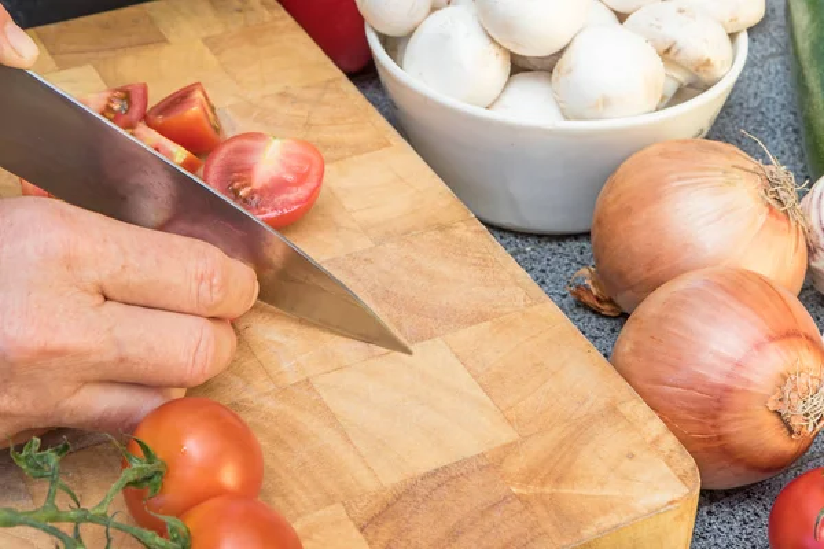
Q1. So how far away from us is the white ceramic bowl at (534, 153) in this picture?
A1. 28.1 inches or so.

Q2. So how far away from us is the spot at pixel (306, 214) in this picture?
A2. 27.4 inches or so.

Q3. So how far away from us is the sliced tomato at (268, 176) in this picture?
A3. 27.0 inches or so.

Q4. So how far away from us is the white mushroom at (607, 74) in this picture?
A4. 27.2 inches or so.

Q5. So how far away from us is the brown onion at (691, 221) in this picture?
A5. 26.2 inches or so.

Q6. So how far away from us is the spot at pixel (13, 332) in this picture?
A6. 22.6 inches or so.

